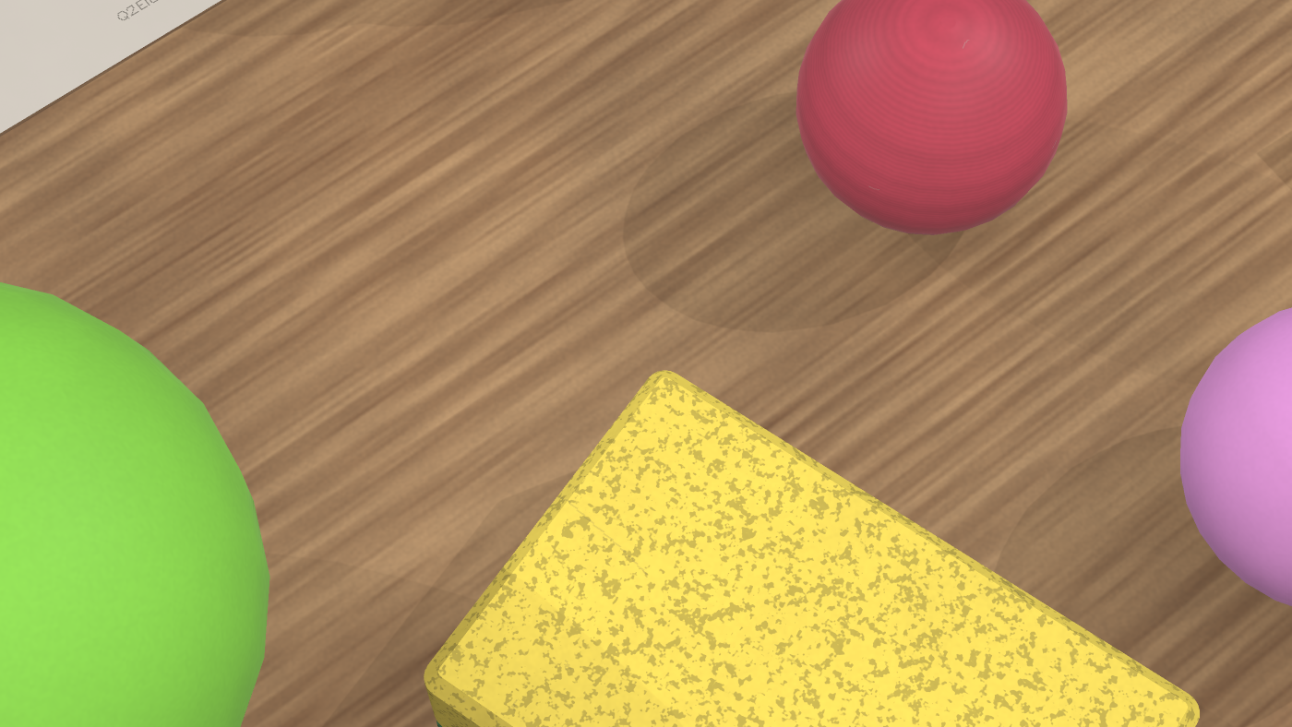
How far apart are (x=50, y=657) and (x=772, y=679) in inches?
3.58

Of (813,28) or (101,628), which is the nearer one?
(101,628)

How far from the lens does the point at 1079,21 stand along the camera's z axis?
344mm

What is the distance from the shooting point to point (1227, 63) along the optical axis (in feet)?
1.116

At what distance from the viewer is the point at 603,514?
279mm

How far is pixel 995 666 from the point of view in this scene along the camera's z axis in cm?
27.0

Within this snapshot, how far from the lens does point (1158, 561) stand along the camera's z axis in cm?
30.3

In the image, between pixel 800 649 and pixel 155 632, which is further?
pixel 800 649

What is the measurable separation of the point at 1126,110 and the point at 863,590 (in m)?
0.105

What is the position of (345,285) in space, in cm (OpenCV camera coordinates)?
(-4.6, -1.2, 32.2)

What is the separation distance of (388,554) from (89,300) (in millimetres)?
63

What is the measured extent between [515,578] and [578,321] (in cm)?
5.7

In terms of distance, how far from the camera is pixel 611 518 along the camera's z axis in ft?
0.914

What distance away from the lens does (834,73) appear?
0.301 m

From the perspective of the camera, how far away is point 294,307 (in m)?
0.320

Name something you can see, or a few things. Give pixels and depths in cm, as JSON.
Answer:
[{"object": "ball", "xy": [931, 109], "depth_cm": 29.4}]

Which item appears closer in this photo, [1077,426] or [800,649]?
[800,649]

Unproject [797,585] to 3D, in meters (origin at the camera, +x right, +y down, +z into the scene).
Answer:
(0.020, 0.029, 0.275)
